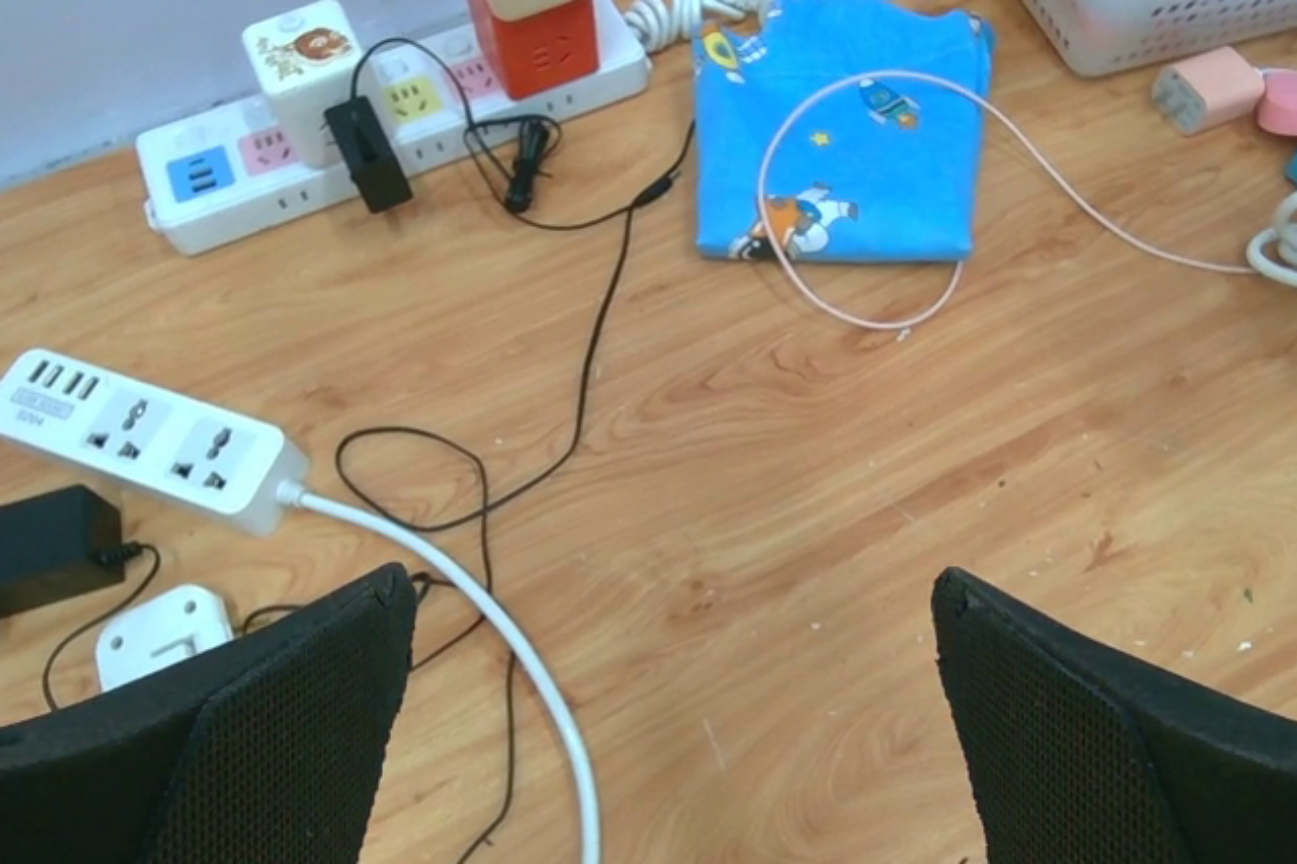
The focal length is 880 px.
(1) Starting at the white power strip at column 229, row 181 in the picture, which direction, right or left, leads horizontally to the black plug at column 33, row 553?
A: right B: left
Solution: B
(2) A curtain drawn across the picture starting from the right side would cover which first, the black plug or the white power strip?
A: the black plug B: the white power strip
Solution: B
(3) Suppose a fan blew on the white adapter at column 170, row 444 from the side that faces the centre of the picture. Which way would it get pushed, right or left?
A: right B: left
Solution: B
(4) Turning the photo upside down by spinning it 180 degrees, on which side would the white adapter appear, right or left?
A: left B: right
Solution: B
